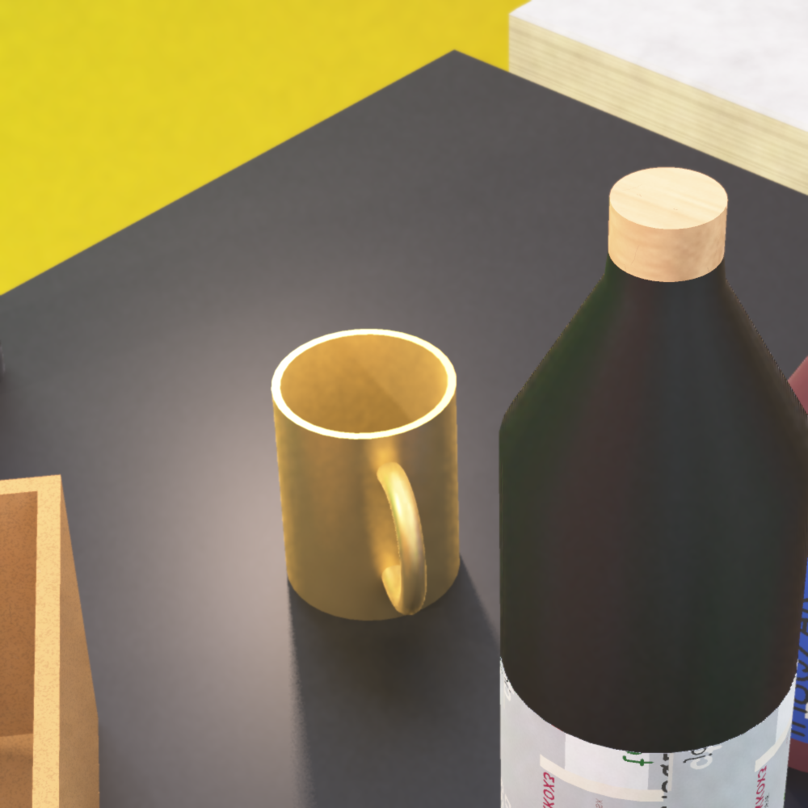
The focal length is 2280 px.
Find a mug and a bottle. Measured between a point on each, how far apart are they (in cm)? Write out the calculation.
Mug: at (368, 475), depth ~ 87.5 cm
Bottle: at (653, 532), depth ~ 59.6 cm
Difference across the image ~ 7.9 cm
Depth difference = 87.5 - 59.6 = 27.9 cm
Straight-line distance = sqrt(difference across the image**2 + depth difference**2) = sqrt(7.9**2 + 27.9**2) = 29.0 cm
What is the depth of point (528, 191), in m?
1.18
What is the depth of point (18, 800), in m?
0.84
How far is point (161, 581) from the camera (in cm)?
94.3
